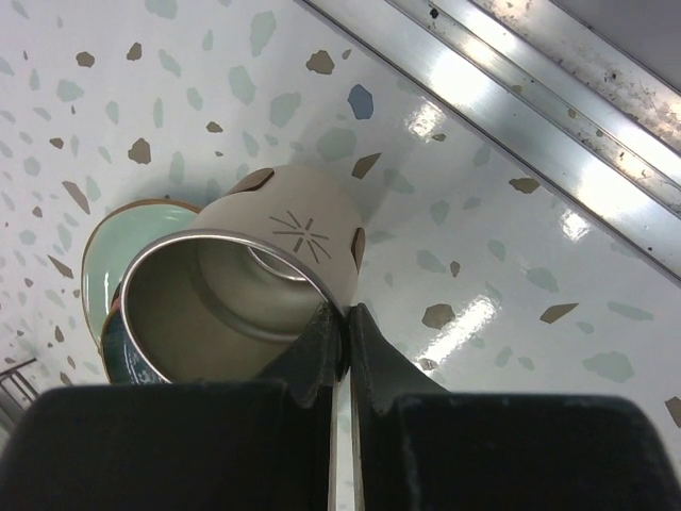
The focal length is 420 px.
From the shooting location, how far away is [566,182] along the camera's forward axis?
0.184 meters

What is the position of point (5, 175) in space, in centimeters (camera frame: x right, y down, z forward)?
(-25.5, -6.5, 30.7)

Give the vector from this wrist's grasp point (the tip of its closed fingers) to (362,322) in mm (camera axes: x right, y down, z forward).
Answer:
(5, -1, -29)

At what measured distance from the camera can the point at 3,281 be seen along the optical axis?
1.196ft

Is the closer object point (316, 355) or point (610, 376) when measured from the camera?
point (316, 355)

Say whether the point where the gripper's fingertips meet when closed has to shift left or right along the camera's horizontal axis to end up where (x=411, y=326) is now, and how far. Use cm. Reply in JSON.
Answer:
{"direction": "right", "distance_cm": 3.7}

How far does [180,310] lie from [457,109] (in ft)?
0.476

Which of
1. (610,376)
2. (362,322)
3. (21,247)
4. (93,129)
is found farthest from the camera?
(21,247)

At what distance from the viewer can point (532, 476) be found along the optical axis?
0.098 feet

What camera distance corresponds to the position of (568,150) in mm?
182

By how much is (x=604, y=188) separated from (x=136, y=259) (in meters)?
0.188

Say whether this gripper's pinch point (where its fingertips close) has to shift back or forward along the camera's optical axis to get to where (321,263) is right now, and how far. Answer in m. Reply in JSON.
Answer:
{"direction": "back", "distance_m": 0.019}

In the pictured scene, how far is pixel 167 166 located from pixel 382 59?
0.474 ft

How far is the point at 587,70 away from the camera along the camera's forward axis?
17.3 cm

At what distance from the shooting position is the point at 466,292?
21.7cm

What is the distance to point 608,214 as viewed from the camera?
7.24 inches

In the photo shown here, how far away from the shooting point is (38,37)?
0.248 metres

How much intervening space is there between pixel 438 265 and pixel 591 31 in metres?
0.119

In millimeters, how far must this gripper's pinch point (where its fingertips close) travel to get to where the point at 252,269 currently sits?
58

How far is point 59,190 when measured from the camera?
294mm

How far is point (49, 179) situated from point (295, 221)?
0.254 metres

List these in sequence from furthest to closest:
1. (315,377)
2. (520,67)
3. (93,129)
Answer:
(93,129)
(520,67)
(315,377)

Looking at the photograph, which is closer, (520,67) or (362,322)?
(362,322)

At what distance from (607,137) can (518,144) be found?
1.43 inches

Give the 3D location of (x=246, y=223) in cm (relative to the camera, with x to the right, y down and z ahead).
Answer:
(-3.1, -1.2, 12.7)

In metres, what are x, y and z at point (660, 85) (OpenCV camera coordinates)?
(0.125, -0.071, 0.166)

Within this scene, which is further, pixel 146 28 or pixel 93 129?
pixel 93 129
